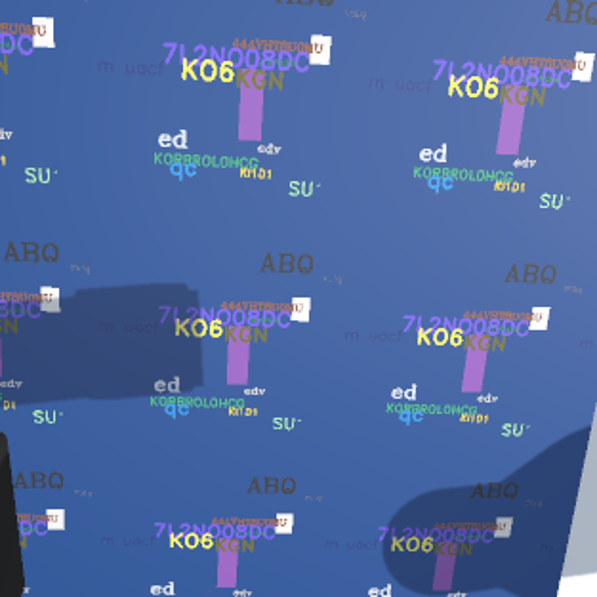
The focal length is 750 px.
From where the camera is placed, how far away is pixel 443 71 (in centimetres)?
16.9

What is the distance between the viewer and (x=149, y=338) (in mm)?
180

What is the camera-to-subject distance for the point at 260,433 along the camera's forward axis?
190 mm

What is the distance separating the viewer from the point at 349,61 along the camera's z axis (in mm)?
166

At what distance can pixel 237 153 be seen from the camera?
17.0 cm

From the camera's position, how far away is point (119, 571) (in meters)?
0.198

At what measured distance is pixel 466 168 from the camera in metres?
0.176

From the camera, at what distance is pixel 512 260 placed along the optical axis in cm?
18.4

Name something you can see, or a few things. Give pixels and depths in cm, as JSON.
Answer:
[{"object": "book", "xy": [281, 353], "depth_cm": 18.5}]
